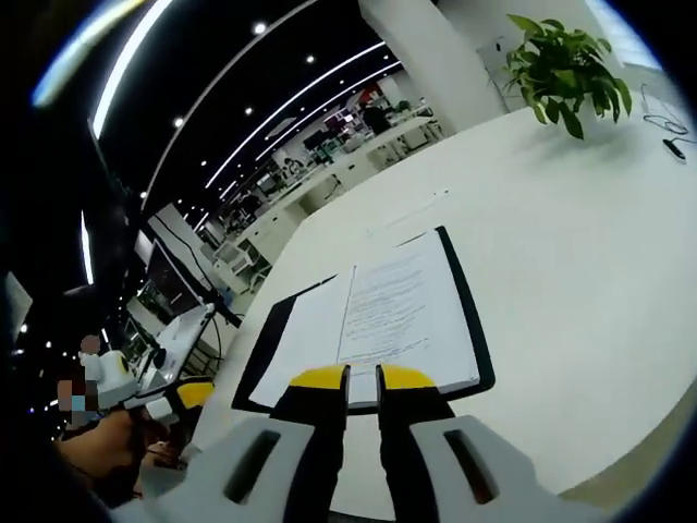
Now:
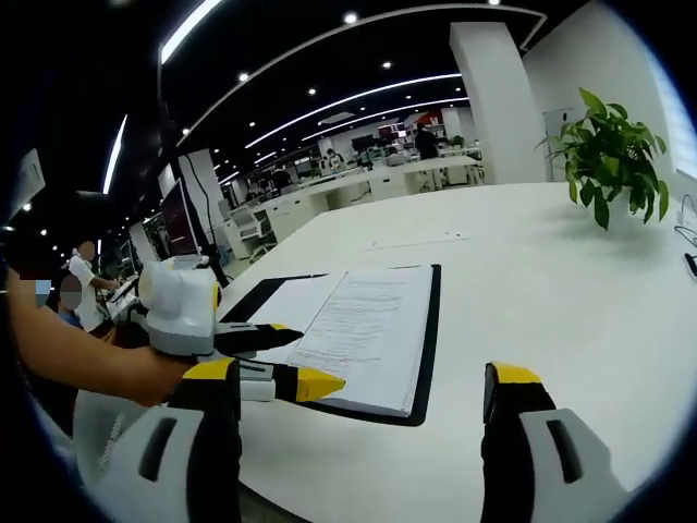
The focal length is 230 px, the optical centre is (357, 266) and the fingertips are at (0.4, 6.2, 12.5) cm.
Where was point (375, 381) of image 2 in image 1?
[433, 362]
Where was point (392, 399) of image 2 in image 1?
[459, 371]
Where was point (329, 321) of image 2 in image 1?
[360, 320]
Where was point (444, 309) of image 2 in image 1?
[467, 266]
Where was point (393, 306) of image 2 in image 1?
[416, 282]
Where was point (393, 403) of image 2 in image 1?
[461, 375]
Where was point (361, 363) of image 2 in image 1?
[410, 349]
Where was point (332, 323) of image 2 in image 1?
[363, 320]
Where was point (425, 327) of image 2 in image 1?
[456, 289]
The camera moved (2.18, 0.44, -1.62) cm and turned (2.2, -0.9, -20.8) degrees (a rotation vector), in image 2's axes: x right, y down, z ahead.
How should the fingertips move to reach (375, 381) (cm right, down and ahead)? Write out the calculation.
In image 1: (433, 362)
Lens distortion: too large to triangulate
Depth by eye ≈ 23.4 cm
Right of the camera ≈ 1.9 cm
Down from the camera ≈ 12.9 cm
From the fingertips = (right, down, depth) − fingertips = (1.9, 12.9, 23.4) − (0.4, 6.2, 12.5) = (1.5, 6.7, 10.9) cm
Is that point where the fingertips would close? no
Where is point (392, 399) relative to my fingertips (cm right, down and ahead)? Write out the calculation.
In image 1: (459, 371)
Lens distortion: too large to triangulate
Depth by eye ≈ 20.7 cm
Right of the camera ≈ 3.6 cm
Down from the camera ≈ 13.7 cm
From the fingertips = (right, down, depth) − fingertips = (3.6, 13.7, 20.7) − (0.4, 6.2, 12.5) = (3.2, 7.5, 8.2) cm
Is that point where the fingertips would close? no
